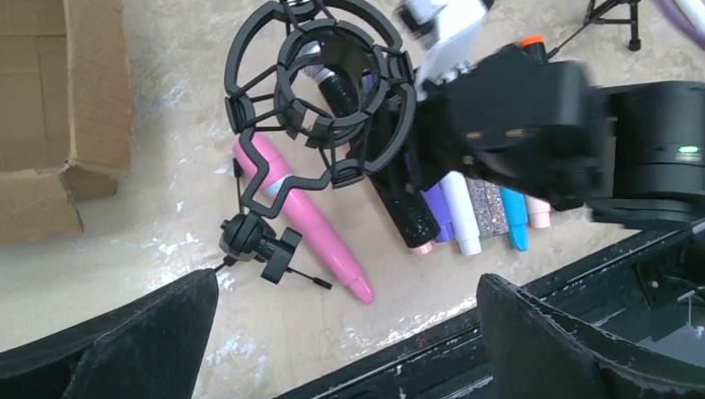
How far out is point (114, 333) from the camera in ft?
0.294

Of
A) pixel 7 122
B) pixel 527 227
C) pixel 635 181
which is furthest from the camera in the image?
pixel 527 227

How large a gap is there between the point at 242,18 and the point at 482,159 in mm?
409

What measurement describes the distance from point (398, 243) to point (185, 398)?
435 millimetres

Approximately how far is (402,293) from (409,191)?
0.675ft

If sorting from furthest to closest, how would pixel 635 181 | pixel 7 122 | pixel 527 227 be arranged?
pixel 527 227, pixel 7 122, pixel 635 181

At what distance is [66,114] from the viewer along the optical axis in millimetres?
482

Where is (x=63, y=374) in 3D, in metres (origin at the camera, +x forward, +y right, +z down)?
(0.073, -0.048, 0.029)

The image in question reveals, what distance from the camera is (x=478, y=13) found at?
303 millimetres

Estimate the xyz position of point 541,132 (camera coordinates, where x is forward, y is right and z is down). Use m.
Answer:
(0.215, 0.094, -0.033)

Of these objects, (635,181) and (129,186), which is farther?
(129,186)

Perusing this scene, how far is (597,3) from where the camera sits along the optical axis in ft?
2.170

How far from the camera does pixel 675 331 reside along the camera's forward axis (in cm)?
60.7

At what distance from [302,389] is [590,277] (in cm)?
41.6

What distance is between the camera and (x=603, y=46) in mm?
652

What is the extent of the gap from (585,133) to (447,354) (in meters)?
0.393

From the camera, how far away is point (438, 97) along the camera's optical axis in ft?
1.006

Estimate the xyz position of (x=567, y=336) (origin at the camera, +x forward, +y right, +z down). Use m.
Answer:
(0.086, 0.044, 0.028)

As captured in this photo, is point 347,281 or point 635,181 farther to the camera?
point 347,281

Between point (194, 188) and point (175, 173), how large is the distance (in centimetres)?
2.6

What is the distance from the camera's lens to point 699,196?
0.745ft

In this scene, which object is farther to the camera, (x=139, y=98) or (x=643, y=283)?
(x=643, y=283)

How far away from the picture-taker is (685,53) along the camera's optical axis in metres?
0.686
